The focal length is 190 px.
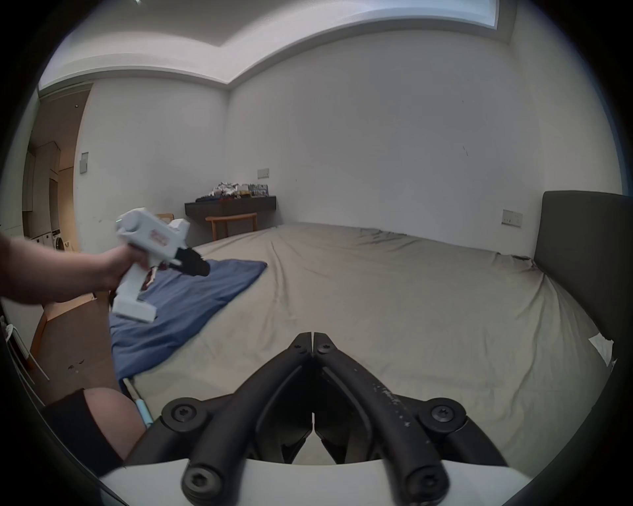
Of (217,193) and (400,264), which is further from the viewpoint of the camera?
(217,193)

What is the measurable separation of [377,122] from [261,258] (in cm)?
124.4

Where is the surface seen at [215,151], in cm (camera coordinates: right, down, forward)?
(-130.5, -132.3, 195.1)

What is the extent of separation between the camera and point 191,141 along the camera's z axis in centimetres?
165.0

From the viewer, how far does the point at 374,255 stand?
0.817 meters

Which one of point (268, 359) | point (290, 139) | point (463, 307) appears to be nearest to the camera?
point (268, 359)

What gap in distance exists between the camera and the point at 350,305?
447mm

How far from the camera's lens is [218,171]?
2.061 metres

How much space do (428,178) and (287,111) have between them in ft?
4.616

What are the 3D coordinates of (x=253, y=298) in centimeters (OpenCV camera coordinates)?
(-16.6, 12.0, 46.7)

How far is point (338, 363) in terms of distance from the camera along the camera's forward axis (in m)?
0.073

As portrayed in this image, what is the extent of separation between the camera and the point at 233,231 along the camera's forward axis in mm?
1682

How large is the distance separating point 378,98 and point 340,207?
0.937 meters

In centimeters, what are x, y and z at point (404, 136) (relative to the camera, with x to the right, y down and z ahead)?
(61.3, -81.9, 104.6)

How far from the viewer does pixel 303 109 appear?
1371 millimetres

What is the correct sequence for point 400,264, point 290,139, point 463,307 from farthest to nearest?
1. point 290,139
2. point 400,264
3. point 463,307

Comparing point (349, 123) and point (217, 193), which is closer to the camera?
point (349, 123)

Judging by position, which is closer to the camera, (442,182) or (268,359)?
(268,359)

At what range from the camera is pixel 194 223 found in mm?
1889

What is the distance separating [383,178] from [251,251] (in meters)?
1.017

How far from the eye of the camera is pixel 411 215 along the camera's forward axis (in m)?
1.184

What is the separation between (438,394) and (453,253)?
2.988 feet

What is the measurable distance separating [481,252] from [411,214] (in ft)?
1.829
